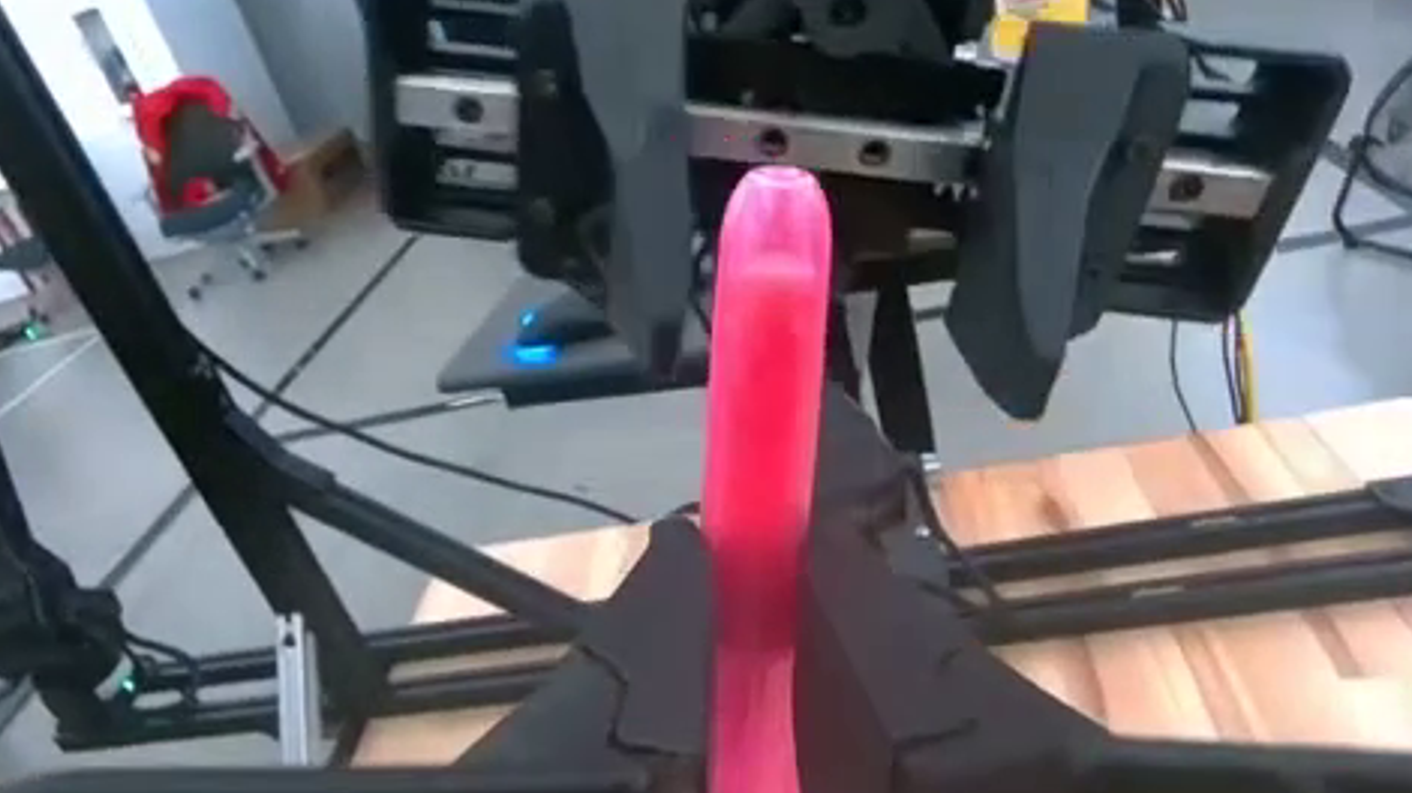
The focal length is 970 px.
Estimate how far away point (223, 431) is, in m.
0.592
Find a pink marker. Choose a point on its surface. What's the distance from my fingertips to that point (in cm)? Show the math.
Where the fingertips would meet: at (736, 565), depth ≈ 10.9 cm
Pink marker: at (776, 238), depth ≈ 9.2 cm
Ahead = object depth − fingertip depth = 9.2 − 10.9 = -1.7 cm
Right of the fingertips ≈ 0.2 cm
Down from the fingertips ≈ -3.4 cm
Distance = √(ahead² + right² + down²) = √((-1.7)² + 0.2² + (-3.4)²) = 3.8 cm
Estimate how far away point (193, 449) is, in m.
0.597
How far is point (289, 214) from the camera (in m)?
5.470
